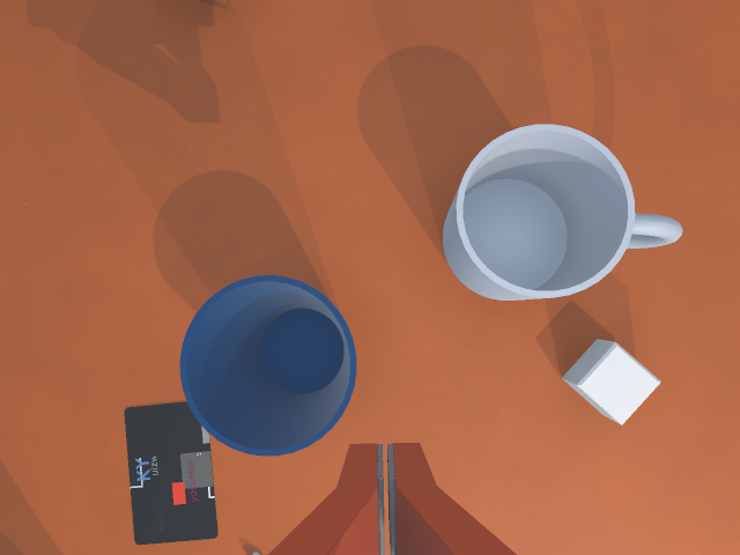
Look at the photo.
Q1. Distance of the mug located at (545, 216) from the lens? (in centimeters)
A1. 33.1 centimeters

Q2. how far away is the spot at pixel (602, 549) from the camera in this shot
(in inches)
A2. 12.6 inches

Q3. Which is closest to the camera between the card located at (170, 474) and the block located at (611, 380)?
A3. the block

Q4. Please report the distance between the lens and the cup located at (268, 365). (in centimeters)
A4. 33.7 centimeters

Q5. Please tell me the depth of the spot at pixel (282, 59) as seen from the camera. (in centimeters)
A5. 35.2 centimeters

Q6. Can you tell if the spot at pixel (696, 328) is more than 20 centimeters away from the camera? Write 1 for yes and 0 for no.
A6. 1

